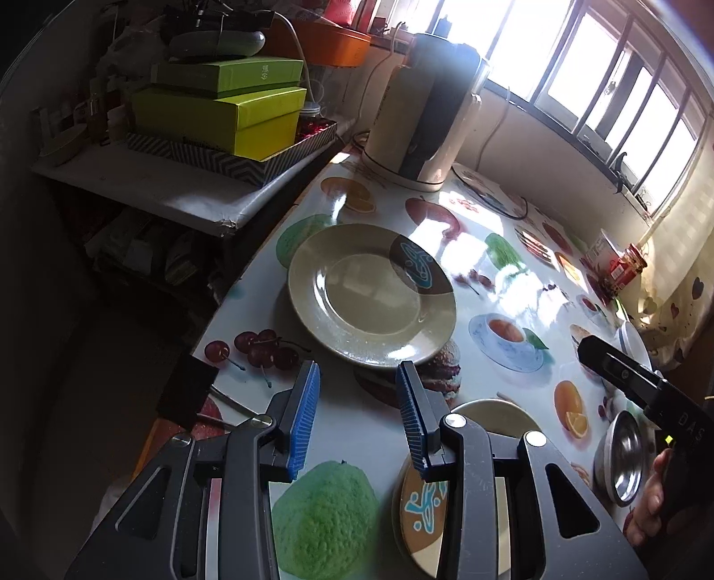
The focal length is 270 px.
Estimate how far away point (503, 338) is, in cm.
25.6
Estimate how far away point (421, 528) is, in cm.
12.1
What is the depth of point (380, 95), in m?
0.491
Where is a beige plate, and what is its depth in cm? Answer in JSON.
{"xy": [370, 296], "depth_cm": 23.3}
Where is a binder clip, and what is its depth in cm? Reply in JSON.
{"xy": [187, 392], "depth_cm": 15.3}
